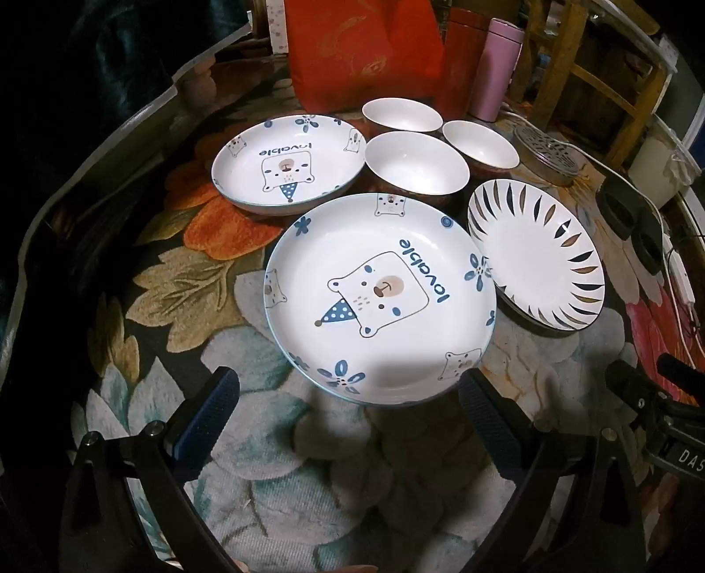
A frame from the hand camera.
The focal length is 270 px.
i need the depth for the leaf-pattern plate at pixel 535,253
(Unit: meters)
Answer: Somewhere near 0.264 m.
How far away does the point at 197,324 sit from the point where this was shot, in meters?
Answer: 0.220 m, roughly.
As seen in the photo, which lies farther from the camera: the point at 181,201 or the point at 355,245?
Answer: The point at 181,201 is the more distant one.
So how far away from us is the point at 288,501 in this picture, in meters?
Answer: That's 0.157 m.
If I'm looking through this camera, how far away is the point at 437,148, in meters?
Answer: It's 0.272 m away.
